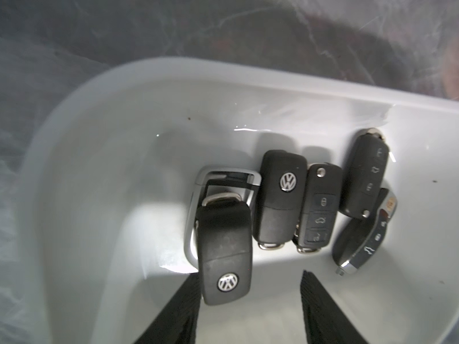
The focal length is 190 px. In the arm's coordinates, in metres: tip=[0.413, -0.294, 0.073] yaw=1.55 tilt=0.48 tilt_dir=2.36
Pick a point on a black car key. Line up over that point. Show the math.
Black car key: pixel (225, 252)
Going straight down, the gripper lands at: (243, 259)
Offset right in the picture ≈ -0.010 m
Offset up in the picture ≈ 0.006 m
Picture right, in the arm's axes = (cos(yaw), sin(yaw)) = (cos(1.55), sin(1.55)) = (0.021, 1.000)
Picture up, in the arm's axes = (-sin(yaw), cos(yaw)) = (-1.000, 0.021)
Move = offset right * picture right + offset up * picture up = -0.010 * (0.021, 1.000) + 0.006 * (-1.000, 0.021) = (-0.006, -0.010) m
Target = tip + move = (0.413, -0.294) + (-0.006, -0.010) = (0.407, -0.304) m
Distance to move = sqrt((-0.006)^2 + (-0.010)^2) = 0.012 m
Already lined up (within 0.02 m)? 0.012 < 0.02, so yes
